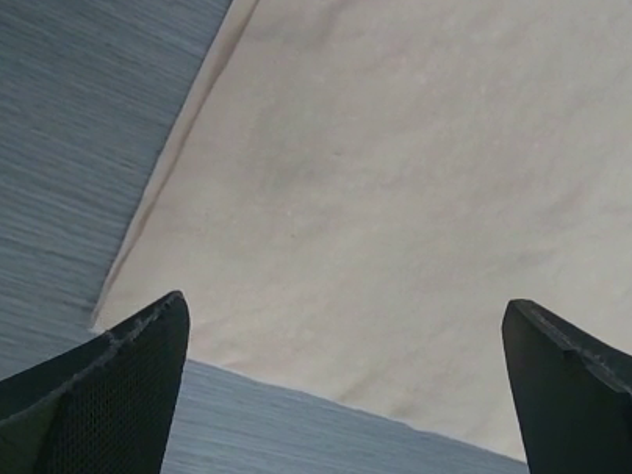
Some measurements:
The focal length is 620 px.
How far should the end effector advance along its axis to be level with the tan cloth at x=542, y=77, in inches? around 6.3in
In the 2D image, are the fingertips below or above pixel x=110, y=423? above
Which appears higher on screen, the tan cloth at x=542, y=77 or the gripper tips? the tan cloth at x=542, y=77
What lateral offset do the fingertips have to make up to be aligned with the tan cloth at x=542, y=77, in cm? 8.9cm to the right
